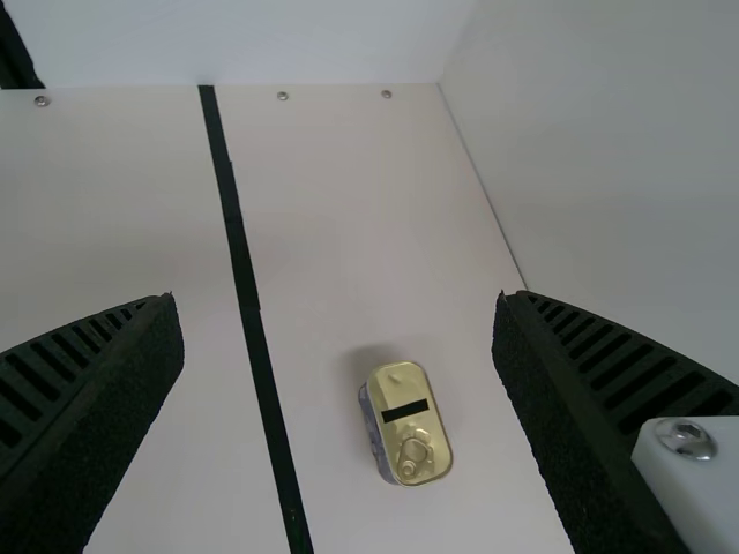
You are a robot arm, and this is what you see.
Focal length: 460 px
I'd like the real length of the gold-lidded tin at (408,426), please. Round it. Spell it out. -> four inches
